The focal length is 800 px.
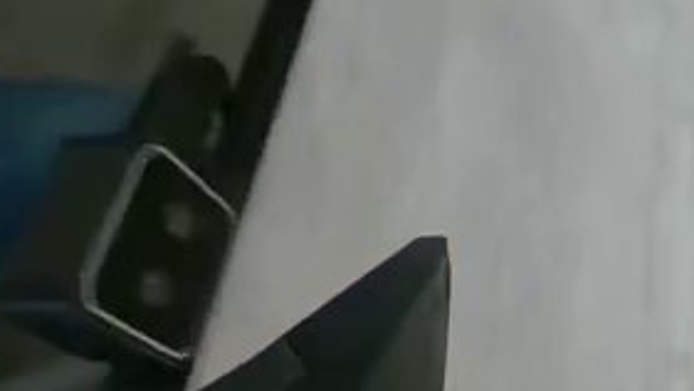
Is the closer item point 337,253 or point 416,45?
point 337,253

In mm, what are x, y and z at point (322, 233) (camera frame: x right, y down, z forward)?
(-6, 10, 229)

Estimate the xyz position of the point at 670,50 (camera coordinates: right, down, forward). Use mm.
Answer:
(95, -43, 223)

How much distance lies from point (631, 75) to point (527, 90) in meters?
0.03

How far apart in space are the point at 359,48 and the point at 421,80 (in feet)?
0.08

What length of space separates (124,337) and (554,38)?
142 mm

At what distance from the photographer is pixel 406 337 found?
8.0 cm

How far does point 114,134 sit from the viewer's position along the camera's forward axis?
0.691ft

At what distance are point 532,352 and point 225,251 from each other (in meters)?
0.09

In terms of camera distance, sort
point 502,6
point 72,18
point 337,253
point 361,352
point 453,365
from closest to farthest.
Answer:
point 361,352
point 453,365
point 337,253
point 502,6
point 72,18

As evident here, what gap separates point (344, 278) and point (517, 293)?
0.05 metres

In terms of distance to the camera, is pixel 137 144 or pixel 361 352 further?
pixel 137 144

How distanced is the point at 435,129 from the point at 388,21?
4.6 centimetres

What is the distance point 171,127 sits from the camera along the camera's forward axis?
0.22m

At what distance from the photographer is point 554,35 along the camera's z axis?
0.24 metres

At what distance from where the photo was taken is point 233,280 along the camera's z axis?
0.23 metres

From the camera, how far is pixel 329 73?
0.26 meters

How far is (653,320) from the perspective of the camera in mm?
189

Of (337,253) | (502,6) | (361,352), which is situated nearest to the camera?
(361,352)

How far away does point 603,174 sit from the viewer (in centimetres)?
21.1

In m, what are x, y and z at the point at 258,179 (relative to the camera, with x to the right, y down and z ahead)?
(-0.024, -0.005, 0.244)

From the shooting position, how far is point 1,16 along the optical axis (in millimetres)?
1681
